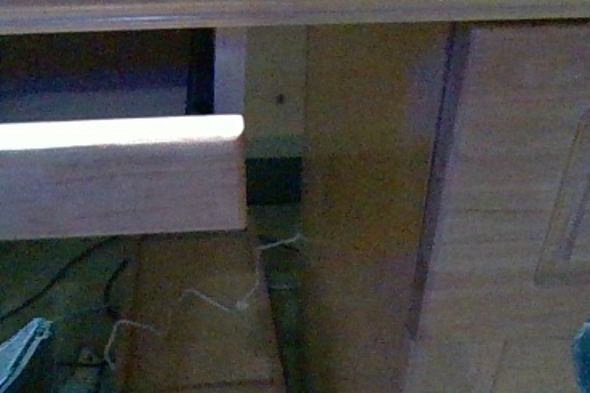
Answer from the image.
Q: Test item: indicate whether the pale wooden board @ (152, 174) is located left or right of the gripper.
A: Left.
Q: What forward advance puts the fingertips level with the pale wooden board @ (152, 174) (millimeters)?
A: Approx. 149 millimeters.
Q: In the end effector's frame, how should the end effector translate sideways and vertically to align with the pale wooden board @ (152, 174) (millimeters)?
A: Left: 50 millimeters; down: 47 millimeters.
